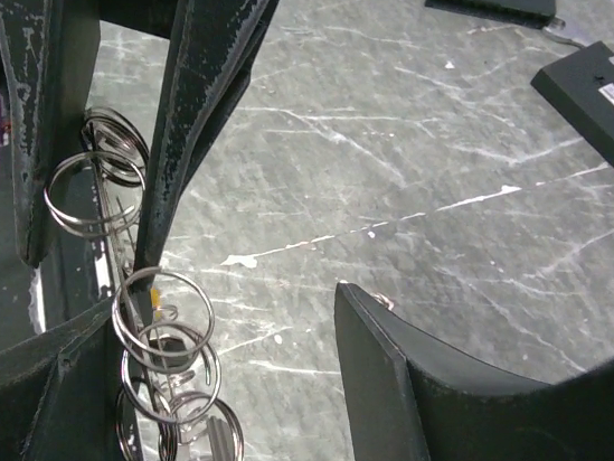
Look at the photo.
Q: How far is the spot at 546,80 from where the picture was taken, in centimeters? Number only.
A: 59.0
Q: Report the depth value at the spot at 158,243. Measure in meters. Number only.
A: 0.114
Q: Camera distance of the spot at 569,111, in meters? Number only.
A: 0.582
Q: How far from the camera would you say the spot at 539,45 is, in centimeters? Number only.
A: 64.1
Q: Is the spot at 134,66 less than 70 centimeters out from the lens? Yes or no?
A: Yes
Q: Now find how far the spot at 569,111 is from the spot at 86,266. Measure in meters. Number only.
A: 0.554
